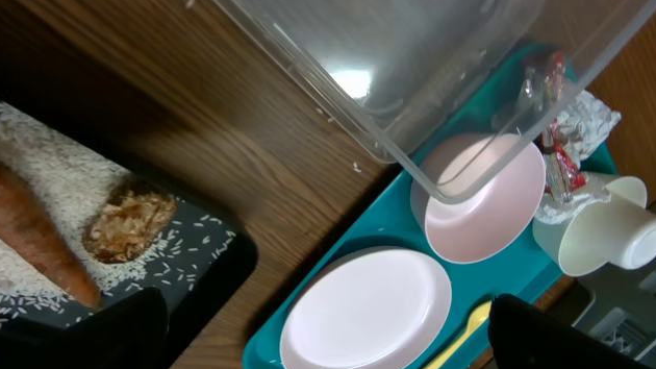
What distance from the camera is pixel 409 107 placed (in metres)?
0.276

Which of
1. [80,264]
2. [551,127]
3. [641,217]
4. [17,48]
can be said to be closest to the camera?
[17,48]

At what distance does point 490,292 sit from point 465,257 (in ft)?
0.493

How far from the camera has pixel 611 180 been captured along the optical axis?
324mm

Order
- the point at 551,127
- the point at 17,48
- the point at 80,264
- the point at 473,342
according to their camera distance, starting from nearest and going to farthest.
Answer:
the point at 17,48 < the point at 80,264 < the point at 551,127 < the point at 473,342

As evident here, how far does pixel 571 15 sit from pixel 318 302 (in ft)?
1.126

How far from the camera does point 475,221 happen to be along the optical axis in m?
0.331

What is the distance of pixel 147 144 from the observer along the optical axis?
0.737 ft

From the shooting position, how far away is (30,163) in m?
0.202

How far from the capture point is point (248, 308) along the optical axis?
12.11 inches

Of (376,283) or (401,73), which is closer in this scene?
(401,73)

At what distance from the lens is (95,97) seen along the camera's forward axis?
0.205 m

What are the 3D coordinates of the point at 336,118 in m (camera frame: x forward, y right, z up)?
(0.261, 0.007, 0.051)

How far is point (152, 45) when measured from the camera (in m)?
0.203

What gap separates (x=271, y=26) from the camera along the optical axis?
0.220 meters

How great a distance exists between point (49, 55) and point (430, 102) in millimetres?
259

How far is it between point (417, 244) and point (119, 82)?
0.927 ft

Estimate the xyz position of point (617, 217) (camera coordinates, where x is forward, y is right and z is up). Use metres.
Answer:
(0.319, 0.277, -0.031)

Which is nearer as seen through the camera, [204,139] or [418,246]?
[204,139]

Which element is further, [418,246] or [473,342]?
[473,342]

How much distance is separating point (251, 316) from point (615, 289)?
1.549ft

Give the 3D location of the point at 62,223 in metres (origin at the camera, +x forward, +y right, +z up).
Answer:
(0.222, -0.175, -0.026)

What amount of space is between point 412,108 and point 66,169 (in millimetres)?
249
